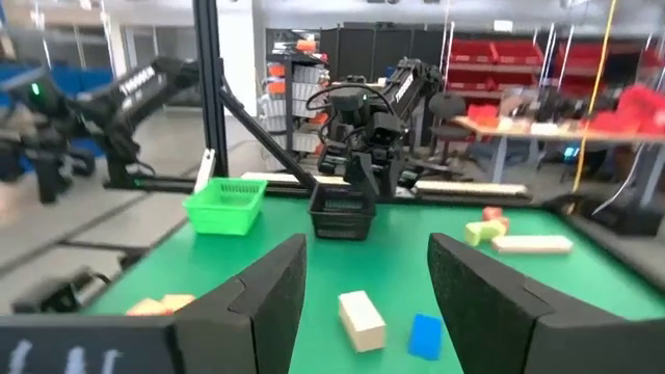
The spot at pixel column 173, row 319 is how far from the camera?
A: 5 cm B: 4 cm
B
Estimate the distance between the camera and the spot at pixel column 624, row 137.
A: 765 cm B: 218 cm C: 408 cm
B
Which of these is closer to the viewer: the spot at pixel column 454, row 211 or the spot at pixel column 244, row 82?
A: the spot at pixel column 244, row 82 B: the spot at pixel column 454, row 211
B
Find the distance between the spot at pixel column 645, row 188 and the camera.
A: 256 cm B: 138 cm C: 476 cm D: 884 cm
A
The spot at pixel column 448, row 106 and the spot at pixel column 136, row 256: which of them is farther from the lens?
A: the spot at pixel column 448, row 106 B: the spot at pixel column 136, row 256
A
